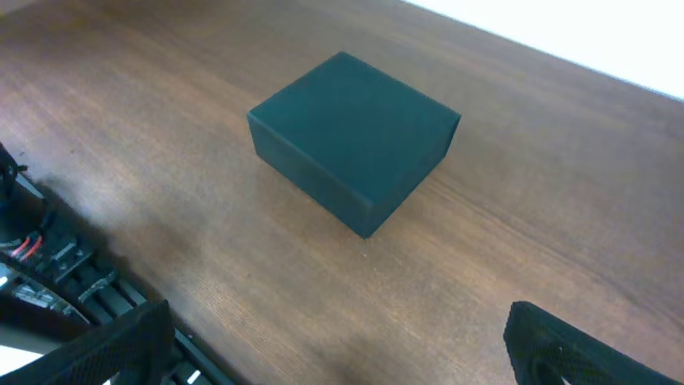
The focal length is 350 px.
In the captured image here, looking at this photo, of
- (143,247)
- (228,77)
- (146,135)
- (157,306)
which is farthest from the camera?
(228,77)

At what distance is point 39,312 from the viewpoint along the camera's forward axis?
0.202 metres

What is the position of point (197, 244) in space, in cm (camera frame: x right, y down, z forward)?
(-17.6, 6.6, 42.9)

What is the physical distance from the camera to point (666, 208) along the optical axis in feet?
1.512

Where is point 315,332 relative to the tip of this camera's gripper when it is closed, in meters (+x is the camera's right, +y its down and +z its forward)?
(-0.025, 0.116, 0.276)

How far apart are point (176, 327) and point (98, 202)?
0.217 metres

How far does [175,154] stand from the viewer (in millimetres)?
509

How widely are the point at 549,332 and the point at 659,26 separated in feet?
2.368

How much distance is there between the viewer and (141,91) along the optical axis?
588 millimetres

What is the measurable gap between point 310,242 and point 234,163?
0.557 ft

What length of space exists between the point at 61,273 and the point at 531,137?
0.645 meters

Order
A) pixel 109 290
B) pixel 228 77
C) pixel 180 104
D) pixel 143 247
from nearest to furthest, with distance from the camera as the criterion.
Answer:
pixel 109 290 < pixel 143 247 < pixel 180 104 < pixel 228 77

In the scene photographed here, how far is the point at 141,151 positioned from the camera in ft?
1.682

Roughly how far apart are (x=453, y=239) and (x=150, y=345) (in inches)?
15.66

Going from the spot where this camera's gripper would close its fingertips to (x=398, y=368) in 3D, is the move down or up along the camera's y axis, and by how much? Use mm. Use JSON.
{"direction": "down", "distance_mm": 145}

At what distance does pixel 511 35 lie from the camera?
0.680 m

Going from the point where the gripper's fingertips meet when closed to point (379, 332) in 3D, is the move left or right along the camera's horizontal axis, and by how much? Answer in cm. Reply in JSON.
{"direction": "right", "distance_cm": 4.4}

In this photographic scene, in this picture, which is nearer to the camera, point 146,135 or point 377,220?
point 377,220

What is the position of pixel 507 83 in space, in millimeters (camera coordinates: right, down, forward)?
(294, -188, 603)

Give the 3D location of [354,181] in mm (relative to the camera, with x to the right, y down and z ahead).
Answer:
(17, -11, 378)

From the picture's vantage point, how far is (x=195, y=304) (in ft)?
1.270

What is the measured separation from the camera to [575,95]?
588 millimetres

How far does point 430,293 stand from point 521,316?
0.323 m

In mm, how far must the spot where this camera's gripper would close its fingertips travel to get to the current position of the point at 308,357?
297

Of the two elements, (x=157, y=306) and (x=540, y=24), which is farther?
(x=540, y=24)

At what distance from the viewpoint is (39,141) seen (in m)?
0.522

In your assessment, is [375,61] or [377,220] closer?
[377,220]
